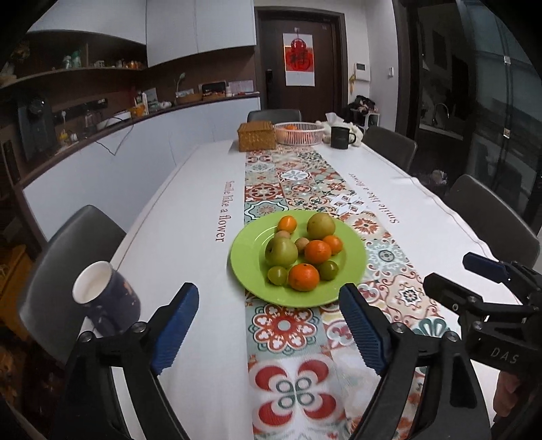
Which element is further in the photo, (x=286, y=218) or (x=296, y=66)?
(x=296, y=66)

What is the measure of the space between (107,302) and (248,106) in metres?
1.865

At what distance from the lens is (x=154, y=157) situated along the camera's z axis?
1.377m

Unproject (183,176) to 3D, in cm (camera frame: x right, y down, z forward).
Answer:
(-30.1, -18.7, 67.4)

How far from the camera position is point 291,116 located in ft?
3.980

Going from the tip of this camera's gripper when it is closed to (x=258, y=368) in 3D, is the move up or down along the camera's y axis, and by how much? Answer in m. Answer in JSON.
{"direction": "down", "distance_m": 0.123}

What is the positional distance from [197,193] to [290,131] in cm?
51.8

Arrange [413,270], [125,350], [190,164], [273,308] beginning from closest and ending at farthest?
[125,350] < [273,308] < [413,270] < [190,164]

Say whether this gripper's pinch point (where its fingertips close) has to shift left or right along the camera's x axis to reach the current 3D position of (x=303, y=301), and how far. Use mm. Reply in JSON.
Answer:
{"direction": "right", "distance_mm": 44}

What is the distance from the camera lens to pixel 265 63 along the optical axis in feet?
5.588

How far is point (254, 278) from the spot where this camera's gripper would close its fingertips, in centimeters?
16.5

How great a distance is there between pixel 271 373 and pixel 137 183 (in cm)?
136.5

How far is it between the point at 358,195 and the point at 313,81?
208.9 cm

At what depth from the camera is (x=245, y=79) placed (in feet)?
5.467

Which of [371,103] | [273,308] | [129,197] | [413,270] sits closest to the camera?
[273,308]

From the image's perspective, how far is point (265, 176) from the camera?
1.998ft

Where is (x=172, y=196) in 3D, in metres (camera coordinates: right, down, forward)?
(-0.278, -0.098, 0.556)

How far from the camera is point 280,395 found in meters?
0.171

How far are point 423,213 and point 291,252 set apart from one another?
390mm

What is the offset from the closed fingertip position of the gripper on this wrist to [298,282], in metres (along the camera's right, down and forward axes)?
(0.038, 0.033, 0.129)

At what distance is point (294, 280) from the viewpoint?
26.1 centimetres

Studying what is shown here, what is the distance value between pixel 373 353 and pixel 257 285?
0.219m

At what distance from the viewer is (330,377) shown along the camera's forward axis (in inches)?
7.20

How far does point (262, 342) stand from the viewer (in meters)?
0.227

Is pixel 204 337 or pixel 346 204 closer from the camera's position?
pixel 204 337

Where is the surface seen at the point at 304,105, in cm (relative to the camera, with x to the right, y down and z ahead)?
(40.5, -140.8, 203.5)

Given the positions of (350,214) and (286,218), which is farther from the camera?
(350,214)
